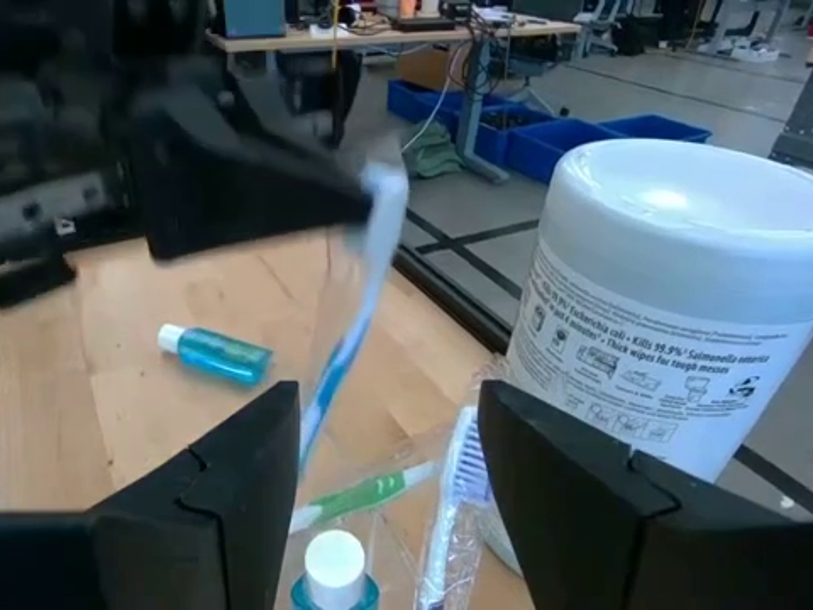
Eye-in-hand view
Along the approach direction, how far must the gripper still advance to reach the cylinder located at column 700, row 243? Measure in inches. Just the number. 2.9
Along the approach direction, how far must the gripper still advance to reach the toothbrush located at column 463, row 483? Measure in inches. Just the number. 2.0
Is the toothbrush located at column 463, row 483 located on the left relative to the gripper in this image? No.
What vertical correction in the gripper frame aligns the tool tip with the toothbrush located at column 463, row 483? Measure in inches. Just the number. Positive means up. -2.4
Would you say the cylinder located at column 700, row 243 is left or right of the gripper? right
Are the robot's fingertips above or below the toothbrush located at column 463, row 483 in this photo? Above.
